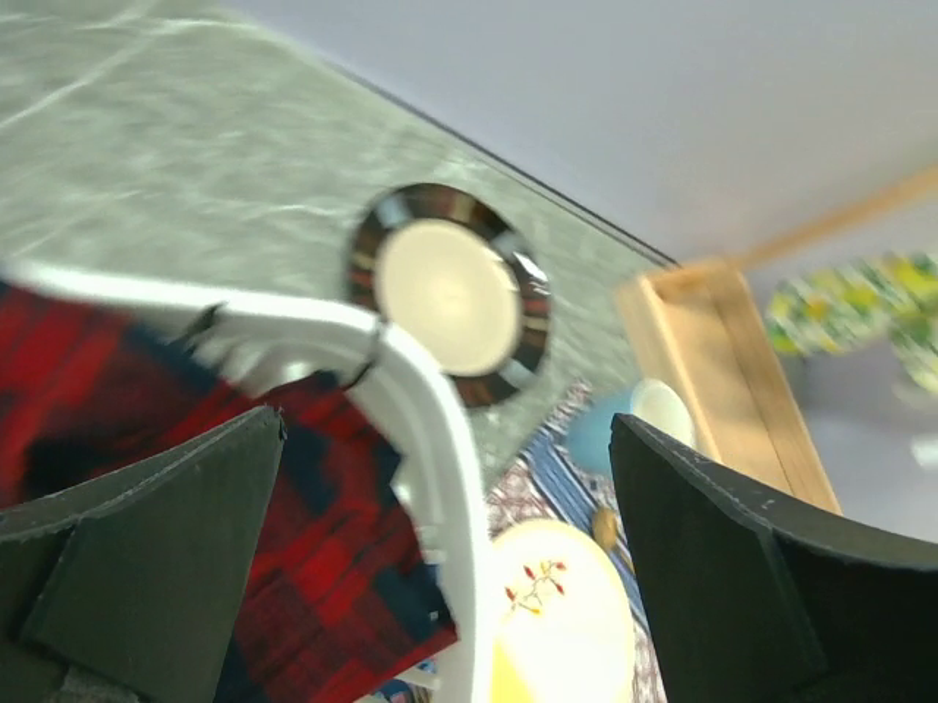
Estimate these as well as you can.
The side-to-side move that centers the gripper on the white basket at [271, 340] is 10.2 cm left.
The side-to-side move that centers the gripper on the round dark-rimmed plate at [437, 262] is 2.7 cm left.
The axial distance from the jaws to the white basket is 12.2 cm.
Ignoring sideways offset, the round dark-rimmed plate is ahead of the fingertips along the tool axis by 34.2 cm.
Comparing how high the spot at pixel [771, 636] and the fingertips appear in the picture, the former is lower.
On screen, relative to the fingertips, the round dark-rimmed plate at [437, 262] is higher.
